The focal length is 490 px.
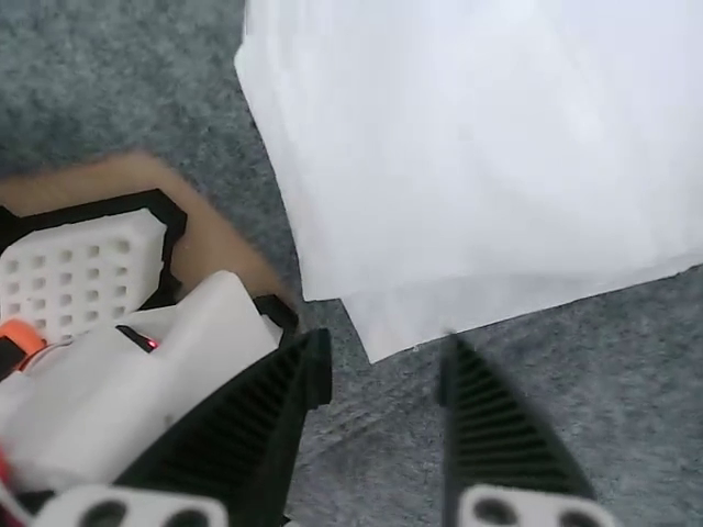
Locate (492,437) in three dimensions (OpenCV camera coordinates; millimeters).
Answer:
(24, 32, 91)

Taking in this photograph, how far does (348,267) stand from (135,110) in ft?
0.275

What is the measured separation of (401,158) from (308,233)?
0.129 ft

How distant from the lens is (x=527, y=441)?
89mm

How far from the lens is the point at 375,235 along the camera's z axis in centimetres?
16.3

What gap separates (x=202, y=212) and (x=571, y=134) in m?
0.120

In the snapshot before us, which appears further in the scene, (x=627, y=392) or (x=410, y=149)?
(x=627, y=392)

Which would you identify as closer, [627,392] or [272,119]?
[272,119]

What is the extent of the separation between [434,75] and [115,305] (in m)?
0.128

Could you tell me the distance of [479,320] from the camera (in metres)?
0.175

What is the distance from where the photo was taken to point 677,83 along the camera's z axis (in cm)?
13.3

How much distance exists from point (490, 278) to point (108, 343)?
120 millimetres

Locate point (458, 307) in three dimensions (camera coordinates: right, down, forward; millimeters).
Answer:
(34, 15, 173)

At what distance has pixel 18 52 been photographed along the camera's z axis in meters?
0.151

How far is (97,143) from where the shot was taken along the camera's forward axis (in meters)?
0.163

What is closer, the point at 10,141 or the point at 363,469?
the point at 10,141

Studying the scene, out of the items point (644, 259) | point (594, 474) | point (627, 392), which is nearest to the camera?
point (644, 259)

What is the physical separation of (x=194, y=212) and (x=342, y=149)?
58 millimetres

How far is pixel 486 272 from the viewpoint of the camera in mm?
166

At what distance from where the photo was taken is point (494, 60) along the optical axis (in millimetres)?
136

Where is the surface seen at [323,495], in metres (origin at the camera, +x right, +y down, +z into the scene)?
(-0.018, 0.106, 0.227)

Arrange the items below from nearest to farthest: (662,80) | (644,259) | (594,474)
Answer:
(662,80) → (644,259) → (594,474)

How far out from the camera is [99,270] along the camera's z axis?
16.5 centimetres
